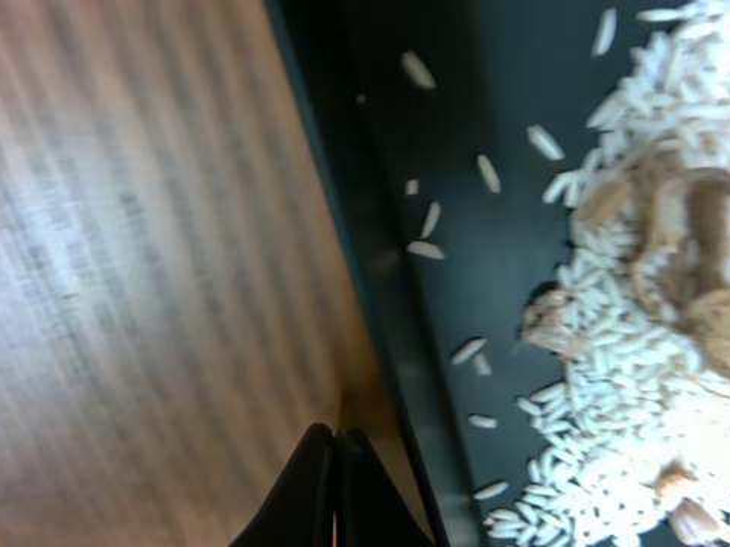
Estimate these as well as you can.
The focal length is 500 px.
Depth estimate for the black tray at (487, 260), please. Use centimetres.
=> Its depth is about 9.5 centimetres.
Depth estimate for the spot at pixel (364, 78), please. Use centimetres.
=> Its depth is about 8.6 centimetres.
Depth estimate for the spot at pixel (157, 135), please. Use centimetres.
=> Its depth is about 8.3 centimetres.
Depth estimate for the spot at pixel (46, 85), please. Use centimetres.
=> Its depth is about 8.0 centimetres.
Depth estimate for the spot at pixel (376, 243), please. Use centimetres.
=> Its depth is about 9.3 centimetres.
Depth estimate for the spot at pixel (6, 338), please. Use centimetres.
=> Its depth is about 9.3 centimetres.
